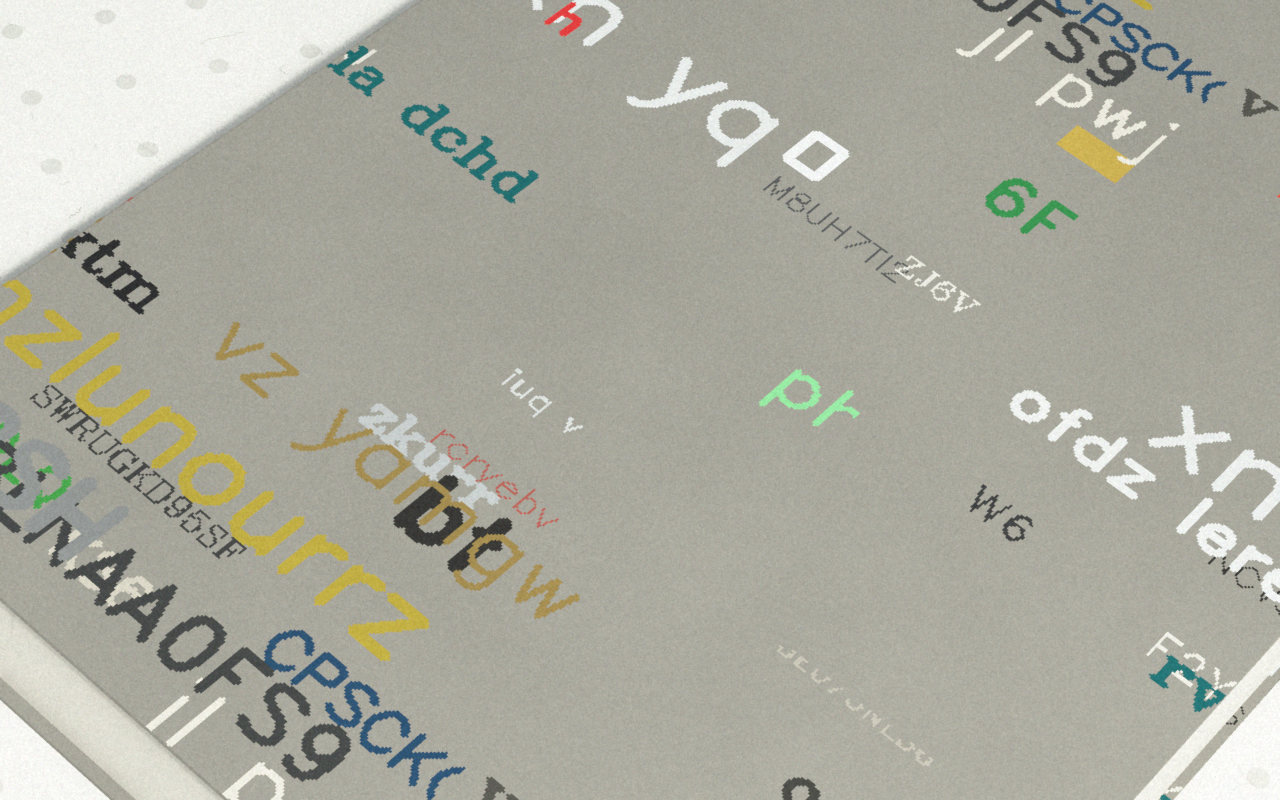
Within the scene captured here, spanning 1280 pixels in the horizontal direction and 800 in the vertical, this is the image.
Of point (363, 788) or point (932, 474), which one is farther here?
point (932, 474)

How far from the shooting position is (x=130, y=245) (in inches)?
15.10

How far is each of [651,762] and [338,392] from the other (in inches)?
2.73

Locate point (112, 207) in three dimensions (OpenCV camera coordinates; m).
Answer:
(-0.081, -0.030, 0.425)

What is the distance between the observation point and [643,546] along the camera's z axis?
361mm

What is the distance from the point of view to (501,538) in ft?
1.181

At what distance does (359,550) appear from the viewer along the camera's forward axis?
0.356 m

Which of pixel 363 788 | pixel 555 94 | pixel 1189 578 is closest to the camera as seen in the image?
pixel 363 788

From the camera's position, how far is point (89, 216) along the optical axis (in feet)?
1.388

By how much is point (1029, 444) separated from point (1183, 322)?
0.034 metres

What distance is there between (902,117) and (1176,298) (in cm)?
5.0

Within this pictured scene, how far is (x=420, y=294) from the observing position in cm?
38.4

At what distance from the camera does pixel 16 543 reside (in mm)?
351

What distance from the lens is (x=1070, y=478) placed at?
37.6cm

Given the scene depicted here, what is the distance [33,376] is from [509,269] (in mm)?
68

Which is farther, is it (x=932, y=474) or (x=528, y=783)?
(x=932, y=474)

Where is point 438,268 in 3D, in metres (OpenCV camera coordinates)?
(-0.028, -0.018, 0.387)

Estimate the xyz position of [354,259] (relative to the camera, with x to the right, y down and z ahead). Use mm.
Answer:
(-40, -20, 386)

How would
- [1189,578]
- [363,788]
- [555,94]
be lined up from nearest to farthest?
[363,788] < [1189,578] < [555,94]

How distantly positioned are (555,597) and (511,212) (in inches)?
2.61

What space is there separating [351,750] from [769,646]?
56mm

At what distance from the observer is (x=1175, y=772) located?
1.233ft
